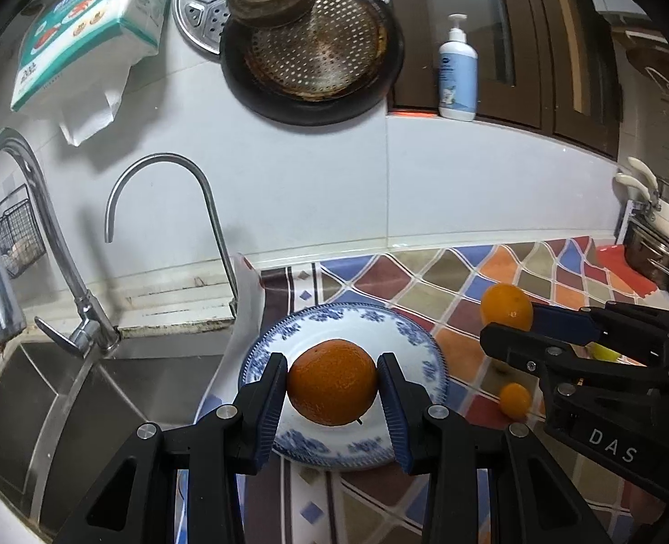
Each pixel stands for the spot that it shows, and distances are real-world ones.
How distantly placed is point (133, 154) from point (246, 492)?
43.8 cm

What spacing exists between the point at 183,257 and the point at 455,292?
42.6 cm

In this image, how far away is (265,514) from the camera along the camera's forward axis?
0.504 feet

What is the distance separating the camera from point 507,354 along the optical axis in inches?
4.51

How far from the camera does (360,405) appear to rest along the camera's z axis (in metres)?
0.103

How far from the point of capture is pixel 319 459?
188 mm

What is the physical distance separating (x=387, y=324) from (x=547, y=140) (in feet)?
1.471

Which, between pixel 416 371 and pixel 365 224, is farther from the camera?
pixel 365 224

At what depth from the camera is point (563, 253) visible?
43.0cm

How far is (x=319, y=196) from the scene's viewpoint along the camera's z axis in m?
0.379

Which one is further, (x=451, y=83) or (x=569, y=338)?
(x=451, y=83)

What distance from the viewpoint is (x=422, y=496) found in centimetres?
16.0

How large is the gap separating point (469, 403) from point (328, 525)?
0.175 meters

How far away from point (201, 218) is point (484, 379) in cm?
42.3

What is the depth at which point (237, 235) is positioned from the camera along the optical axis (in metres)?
0.392

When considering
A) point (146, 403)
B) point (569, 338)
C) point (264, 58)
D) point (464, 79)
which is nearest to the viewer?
point (569, 338)

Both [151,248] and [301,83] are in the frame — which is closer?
[301,83]

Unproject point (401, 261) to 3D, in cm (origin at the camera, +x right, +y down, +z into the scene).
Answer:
(10.1, -1.7, 41.3)

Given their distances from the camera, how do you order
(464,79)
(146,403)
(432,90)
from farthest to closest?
(432,90)
(464,79)
(146,403)

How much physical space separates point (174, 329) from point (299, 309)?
0.203 m

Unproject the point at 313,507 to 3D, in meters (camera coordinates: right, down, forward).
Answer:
(-0.016, 0.184, 0.160)

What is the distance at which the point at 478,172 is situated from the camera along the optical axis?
38.1 centimetres

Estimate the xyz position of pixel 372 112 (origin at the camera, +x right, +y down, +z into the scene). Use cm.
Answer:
(5.0, -21.3, 32.5)
